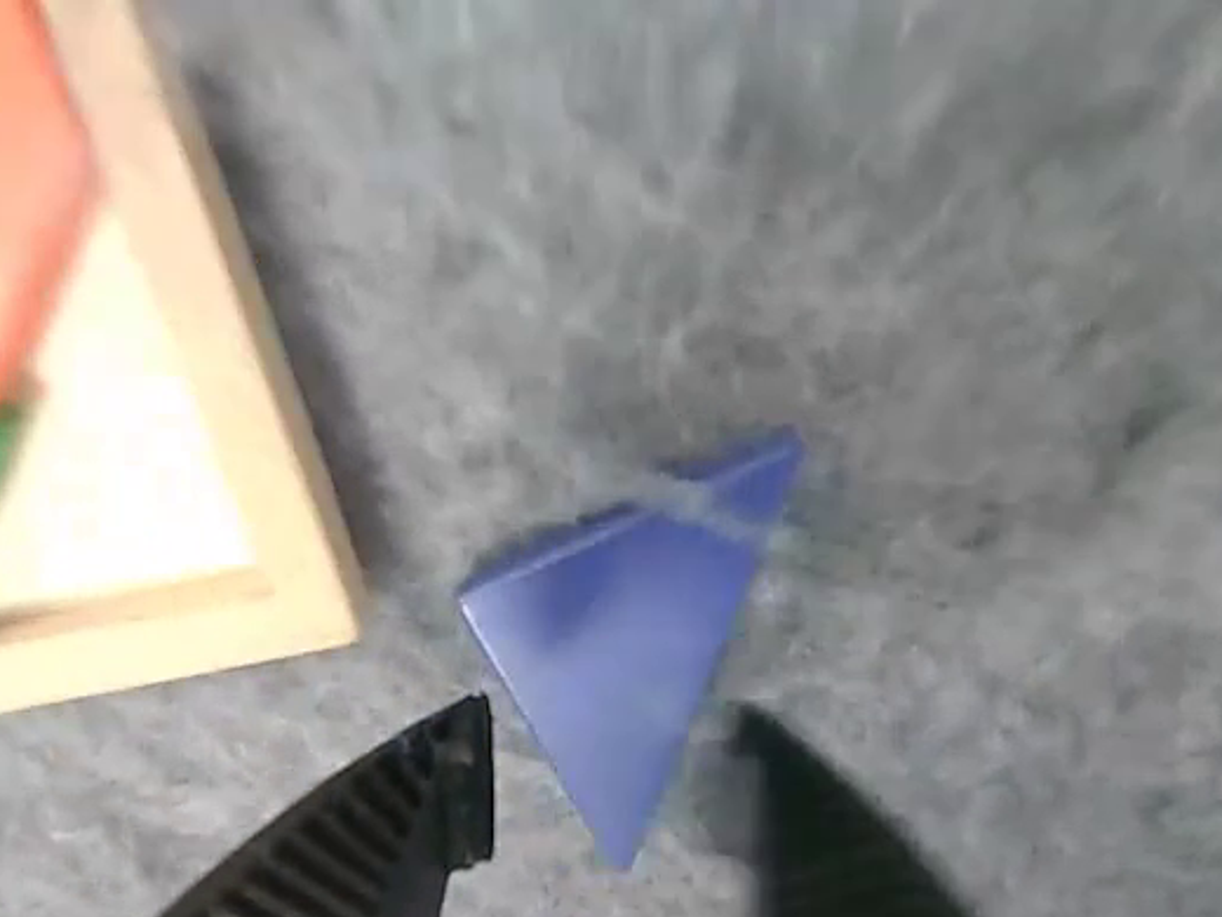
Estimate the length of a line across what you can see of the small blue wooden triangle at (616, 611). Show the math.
True size ≈ 3.1 cm
Edge pixels: (493, 559), (720, 655)
Size in the image = sqrt((720 - 493)^2 + (655 - 559)^2) = 246 px
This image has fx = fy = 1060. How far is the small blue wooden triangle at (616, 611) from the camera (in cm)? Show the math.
Depth = focal length * true size / size in the image = 1060 * 3.1 / 246 = 13.4 cm
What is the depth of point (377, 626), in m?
0.143
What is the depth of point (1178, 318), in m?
0.118
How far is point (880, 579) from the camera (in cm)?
13.5
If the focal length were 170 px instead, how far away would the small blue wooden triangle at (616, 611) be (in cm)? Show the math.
Depth = focal length * true size / size in the image = 170 * 3.1 / 246 = 2.1 cm
